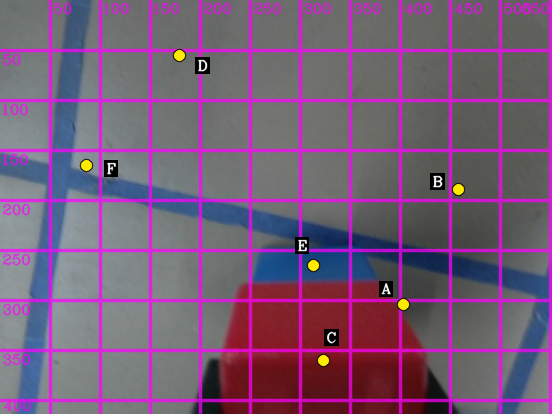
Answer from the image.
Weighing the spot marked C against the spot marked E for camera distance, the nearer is the spot marked C.
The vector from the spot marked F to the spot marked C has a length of 15.6 centimetres.
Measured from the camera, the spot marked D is 21.3 centimetres away.
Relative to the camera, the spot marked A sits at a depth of 23.3 centimetres.
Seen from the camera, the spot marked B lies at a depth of 22.1 centimetres.
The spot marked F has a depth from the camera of 22.5 centimetres.
